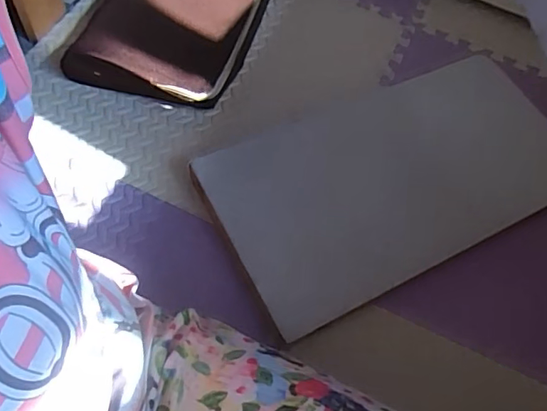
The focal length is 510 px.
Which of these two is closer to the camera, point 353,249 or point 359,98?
point 353,249

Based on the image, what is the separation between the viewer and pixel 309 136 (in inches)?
31.57

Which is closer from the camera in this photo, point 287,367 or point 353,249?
point 287,367

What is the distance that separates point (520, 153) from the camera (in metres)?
0.803

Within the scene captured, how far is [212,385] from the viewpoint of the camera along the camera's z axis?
48.8cm

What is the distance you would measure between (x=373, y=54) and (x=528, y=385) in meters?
0.597

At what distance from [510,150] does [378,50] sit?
307 millimetres

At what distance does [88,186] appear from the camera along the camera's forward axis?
751mm

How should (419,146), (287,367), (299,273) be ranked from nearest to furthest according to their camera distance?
(287,367), (299,273), (419,146)

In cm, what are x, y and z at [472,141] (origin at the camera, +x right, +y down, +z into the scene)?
(30.9, -9.9, 80.8)

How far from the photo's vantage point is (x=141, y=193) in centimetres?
75.9

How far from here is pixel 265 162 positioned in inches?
30.28

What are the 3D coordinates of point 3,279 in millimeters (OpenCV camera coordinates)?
(-131, 36, 245)

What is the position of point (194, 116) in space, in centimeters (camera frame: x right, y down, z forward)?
(-13.0, -14.7, 83.9)

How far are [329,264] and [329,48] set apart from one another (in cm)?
44.0

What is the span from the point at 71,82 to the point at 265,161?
1.167 ft

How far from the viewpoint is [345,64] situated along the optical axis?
0.925 m

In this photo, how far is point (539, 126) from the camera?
0.830m

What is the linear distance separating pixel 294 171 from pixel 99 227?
296 millimetres

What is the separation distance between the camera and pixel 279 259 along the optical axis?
0.706 meters

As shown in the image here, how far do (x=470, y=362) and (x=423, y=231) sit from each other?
18.6 cm

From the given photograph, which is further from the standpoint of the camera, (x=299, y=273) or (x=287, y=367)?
(x=299, y=273)

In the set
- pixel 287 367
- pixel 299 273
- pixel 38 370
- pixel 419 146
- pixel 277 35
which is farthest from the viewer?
pixel 277 35
